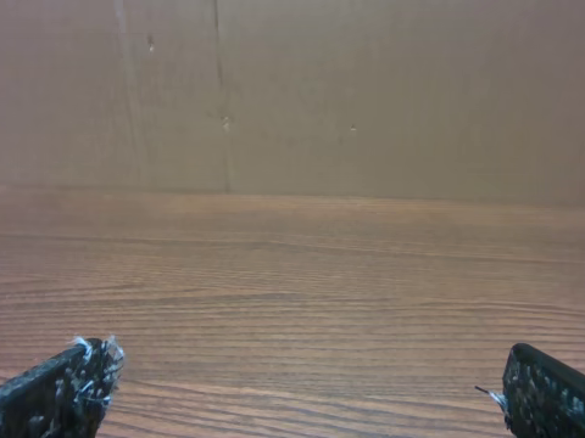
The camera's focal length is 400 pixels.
**Question:** which one is more distant the point at (x=326, y=20) or the point at (x=367, y=329)
**Answer:** the point at (x=326, y=20)

**Question:** Which one's nearer, the point at (x=228, y=259) or the point at (x=229, y=130)?
**Answer:** the point at (x=228, y=259)

**Question:** the depth at the point at (x=159, y=67)? Roughly is fine.
**Answer:** approximately 23 inches

**Question:** Let me know the depth of the point at (x=535, y=67). Roughly is fine.
**Answer:** approximately 20 inches

**Question:** I'd like the distance from the camera to the point at (x=563, y=381). Roughly is fine.
**Answer:** approximately 3 inches

